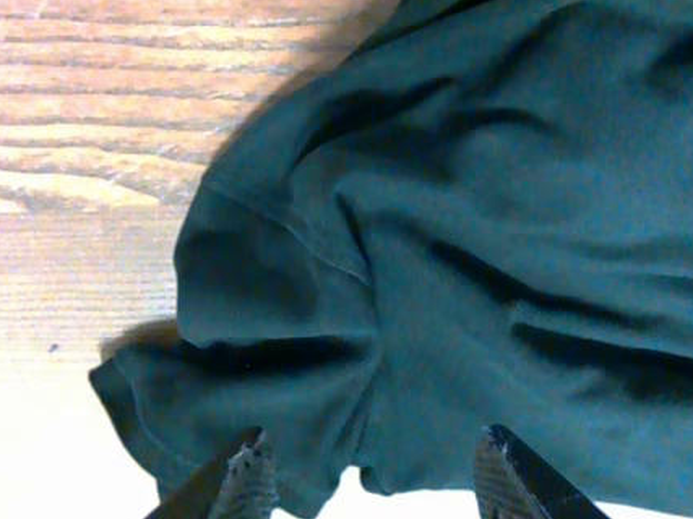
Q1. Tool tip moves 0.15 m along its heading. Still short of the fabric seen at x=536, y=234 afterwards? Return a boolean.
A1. False

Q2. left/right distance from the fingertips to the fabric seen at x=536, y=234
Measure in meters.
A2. My estimate is 0.064 m to the right.

